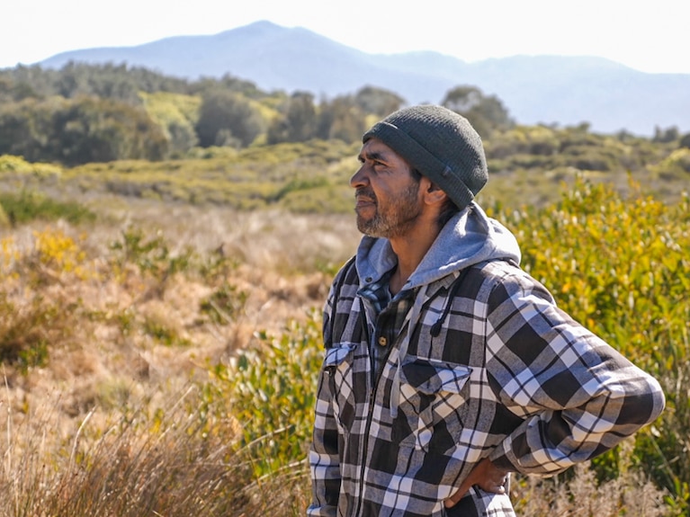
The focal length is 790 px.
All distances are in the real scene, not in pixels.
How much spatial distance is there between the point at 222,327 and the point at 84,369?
5.78ft

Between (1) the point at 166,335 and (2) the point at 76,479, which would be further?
(1) the point at 166,335

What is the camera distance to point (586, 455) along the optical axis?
6.23ft

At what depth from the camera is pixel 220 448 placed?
10.5 ft

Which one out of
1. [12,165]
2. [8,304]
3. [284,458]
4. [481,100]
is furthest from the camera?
[481,100]

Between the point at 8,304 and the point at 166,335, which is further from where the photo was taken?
the point at 166,335

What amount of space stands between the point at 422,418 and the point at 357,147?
143 feet

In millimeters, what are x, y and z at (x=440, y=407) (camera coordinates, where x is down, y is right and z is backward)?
(382, 244, -2016)

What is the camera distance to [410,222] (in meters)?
2.22

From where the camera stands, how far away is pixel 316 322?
5551mm

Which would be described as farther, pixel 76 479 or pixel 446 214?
pixel 76 479

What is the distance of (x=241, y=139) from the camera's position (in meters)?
55.2

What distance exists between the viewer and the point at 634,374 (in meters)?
1.85

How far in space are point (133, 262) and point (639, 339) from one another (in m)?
6.86

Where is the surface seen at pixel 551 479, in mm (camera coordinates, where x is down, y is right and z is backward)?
(1118, 1045, -3985)

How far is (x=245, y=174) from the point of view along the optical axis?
35091 millimetres

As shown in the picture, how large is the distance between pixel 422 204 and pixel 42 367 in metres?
5.01

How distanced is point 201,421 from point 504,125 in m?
54.5

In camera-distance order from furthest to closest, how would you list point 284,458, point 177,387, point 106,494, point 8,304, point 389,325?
point 8,304, point 177,387, point 284,458, point 106,494, point 389,325

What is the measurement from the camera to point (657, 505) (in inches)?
149

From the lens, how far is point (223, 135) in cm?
5431

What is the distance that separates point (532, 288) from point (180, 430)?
1819mm

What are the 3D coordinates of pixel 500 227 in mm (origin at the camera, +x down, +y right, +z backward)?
(-86, 439, -2225)
